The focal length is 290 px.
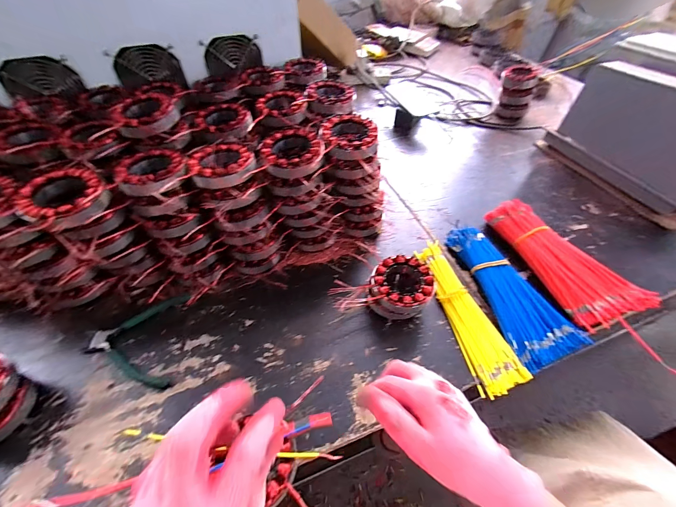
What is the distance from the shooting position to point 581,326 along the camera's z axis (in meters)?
0.415

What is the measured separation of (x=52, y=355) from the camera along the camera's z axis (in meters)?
0.417

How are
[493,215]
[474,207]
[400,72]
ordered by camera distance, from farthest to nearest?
[400,72], [474,207], [493,215]

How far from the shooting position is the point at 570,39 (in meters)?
1.656

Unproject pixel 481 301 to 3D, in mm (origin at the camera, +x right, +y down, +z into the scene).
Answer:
(226, 76, 459)

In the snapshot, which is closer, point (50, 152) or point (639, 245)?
point (50, 152)

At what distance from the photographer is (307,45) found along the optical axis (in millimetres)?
924

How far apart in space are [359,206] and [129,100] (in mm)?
389

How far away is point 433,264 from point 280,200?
0.266 meters

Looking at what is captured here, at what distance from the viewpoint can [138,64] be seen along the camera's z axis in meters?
0.543

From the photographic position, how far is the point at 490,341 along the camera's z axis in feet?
1.336

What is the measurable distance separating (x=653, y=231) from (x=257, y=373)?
2.477 ft

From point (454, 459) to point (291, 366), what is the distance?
8.87 inches

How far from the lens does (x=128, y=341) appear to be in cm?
41.9

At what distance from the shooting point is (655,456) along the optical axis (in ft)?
1.230

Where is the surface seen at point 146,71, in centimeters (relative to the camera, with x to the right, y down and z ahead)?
(-36.1, -34.4, 55.2)

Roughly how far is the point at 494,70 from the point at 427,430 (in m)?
1.262

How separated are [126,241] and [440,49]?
54.59 inches

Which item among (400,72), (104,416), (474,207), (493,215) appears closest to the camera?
(104,416)

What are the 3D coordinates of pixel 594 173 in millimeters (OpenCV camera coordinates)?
(577, -179, 656)

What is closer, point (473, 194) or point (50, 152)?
point (50, 152)

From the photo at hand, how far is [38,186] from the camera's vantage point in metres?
0.354

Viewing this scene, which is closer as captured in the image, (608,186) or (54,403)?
(54,403)
